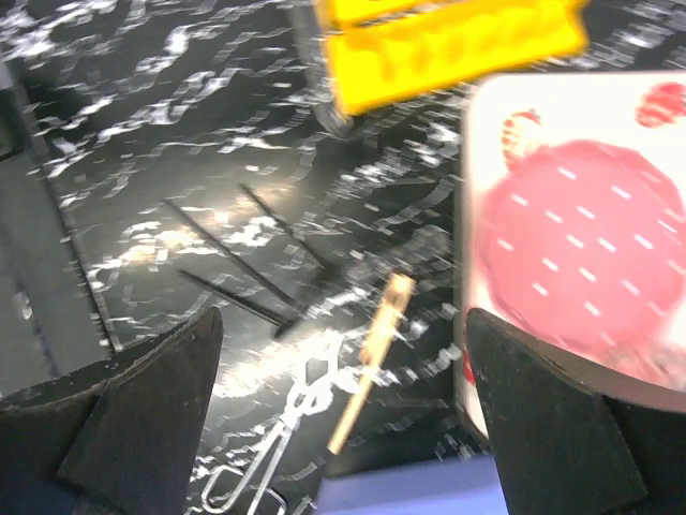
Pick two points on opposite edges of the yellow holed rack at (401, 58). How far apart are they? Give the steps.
Real span ≈ 21.2 cm
Edges: (327, 57), (543, 57)
Span in pixels = 543 - 327 = 216 px
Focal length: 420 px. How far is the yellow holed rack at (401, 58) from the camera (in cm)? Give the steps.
Depth = focal length · real span / span in pixels = 420 · 21.2 / 216 = 41.2 cm
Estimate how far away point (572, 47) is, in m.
0.40
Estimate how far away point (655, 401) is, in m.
0.07
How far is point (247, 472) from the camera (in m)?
0.40
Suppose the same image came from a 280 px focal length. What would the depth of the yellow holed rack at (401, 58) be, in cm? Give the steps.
Depth = focal length · real span / span in pixels = 280 · 21.2 / 216 = 27.5 cm
